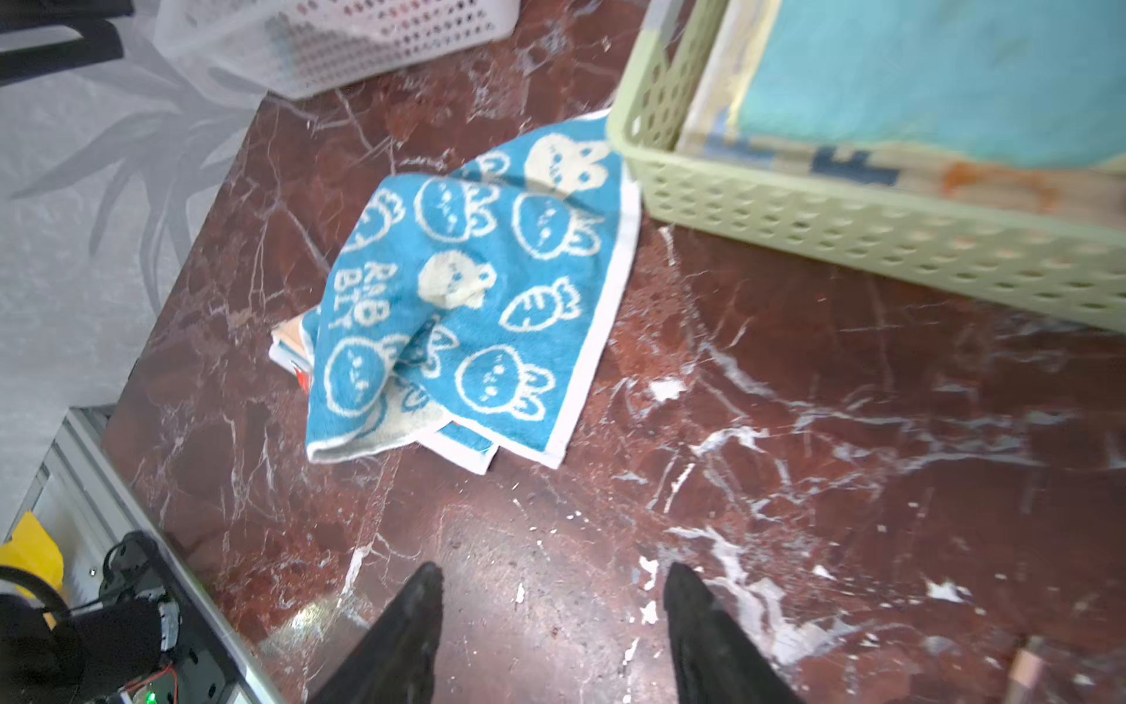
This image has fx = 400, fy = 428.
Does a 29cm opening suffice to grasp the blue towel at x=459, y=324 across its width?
yes
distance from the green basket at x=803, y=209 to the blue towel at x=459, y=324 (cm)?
22.4
